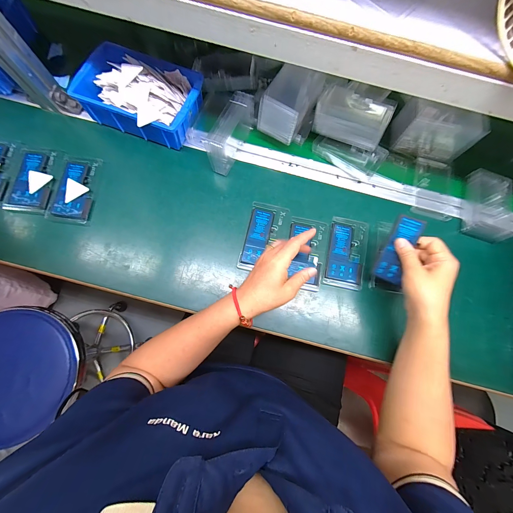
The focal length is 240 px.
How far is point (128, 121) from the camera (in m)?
0.42
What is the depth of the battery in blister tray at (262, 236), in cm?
43.8
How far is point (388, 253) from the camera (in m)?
0.38
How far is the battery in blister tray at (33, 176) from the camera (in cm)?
44.3
